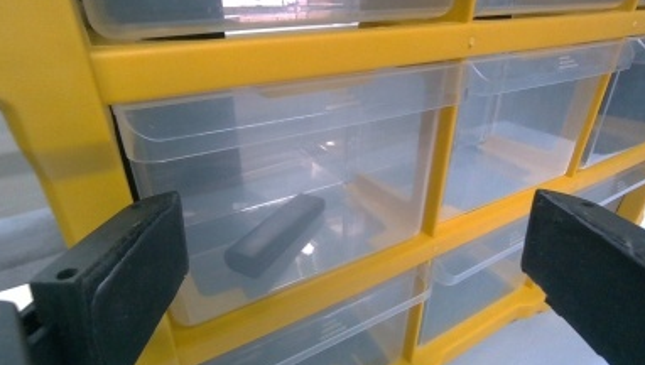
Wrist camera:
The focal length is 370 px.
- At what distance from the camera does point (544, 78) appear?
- About 15.9 centimetres
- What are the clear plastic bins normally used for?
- storing things
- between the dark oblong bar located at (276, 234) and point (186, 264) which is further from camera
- The dark oblong bar located at (276, 234)
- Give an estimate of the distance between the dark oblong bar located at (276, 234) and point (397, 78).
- About 6.8 centimetres
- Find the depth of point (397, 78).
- About 12.2 centimetres
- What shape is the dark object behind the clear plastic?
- long with rounded ends
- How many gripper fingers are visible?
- two
